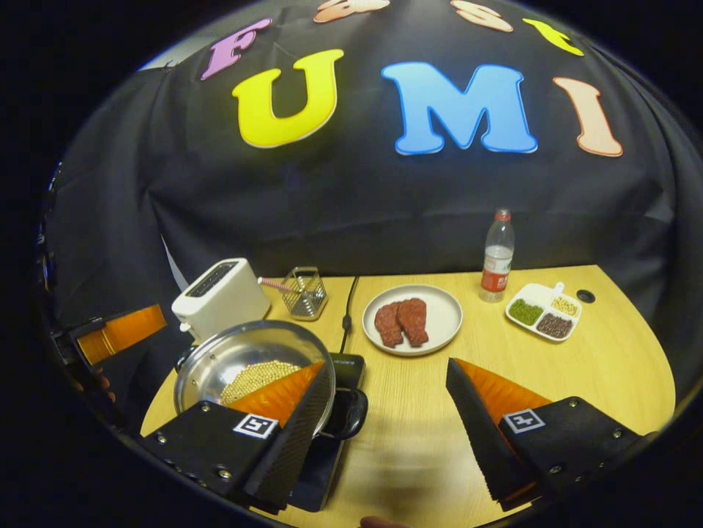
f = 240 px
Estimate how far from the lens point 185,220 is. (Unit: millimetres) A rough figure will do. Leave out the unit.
580
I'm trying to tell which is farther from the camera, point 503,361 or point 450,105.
point 450,105
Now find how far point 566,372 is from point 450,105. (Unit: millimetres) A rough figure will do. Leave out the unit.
672
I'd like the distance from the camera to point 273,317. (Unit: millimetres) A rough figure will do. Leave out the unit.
552
